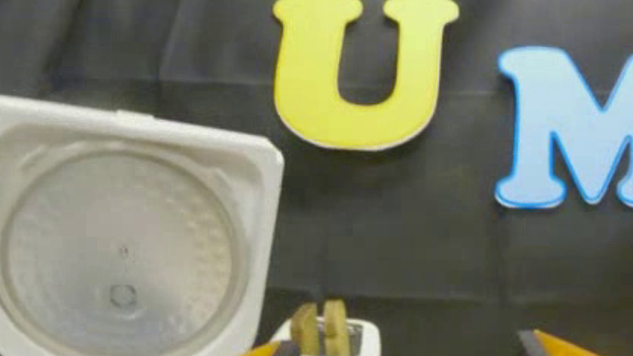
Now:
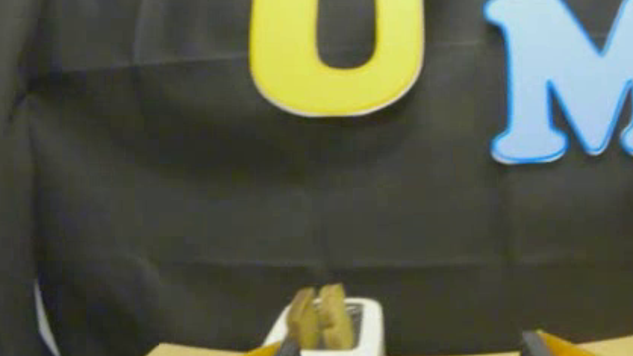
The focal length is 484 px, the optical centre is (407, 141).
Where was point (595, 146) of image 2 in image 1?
[593, 195]
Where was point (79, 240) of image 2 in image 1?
hidden
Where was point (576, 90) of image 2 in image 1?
[577, 142]
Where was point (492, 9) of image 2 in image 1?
[505, 62]
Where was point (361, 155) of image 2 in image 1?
[369, 189]
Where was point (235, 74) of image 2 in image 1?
[258, 100]
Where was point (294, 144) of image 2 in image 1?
[306, 173]
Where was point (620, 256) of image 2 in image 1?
[609, 300]
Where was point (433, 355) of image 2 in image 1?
out of view
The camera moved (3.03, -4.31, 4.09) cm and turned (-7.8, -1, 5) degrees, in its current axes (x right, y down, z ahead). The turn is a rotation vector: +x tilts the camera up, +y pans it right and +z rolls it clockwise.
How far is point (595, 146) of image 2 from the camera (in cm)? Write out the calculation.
Same point in image 1: (593, 195)
Lens distortion: too large to triangulate
Depth ≈ 76.6 cm
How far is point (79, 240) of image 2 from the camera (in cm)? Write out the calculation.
Same point in image 1: hidden, so can't triangulate
Depth ≈ 79.3 cm
